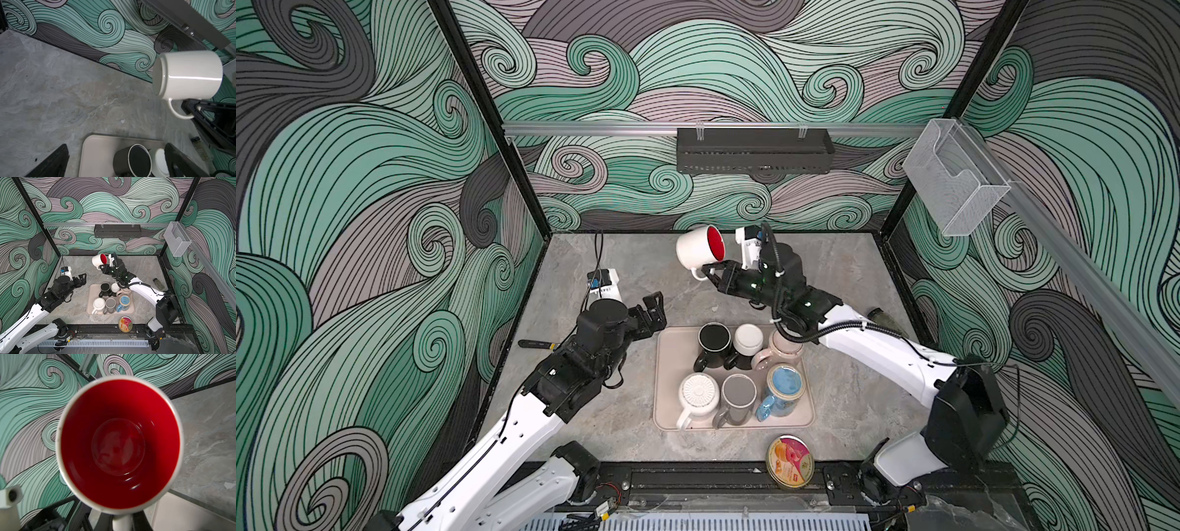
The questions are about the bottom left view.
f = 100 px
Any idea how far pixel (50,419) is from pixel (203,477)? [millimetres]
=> 686 mm
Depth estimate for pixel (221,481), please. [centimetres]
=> 24.1 cm
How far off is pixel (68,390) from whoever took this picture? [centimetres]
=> 58.0 cm
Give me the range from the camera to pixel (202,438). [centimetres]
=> 30.9 cm
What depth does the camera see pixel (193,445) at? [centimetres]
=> 32.2 cm
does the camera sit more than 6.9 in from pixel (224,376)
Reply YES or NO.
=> YES
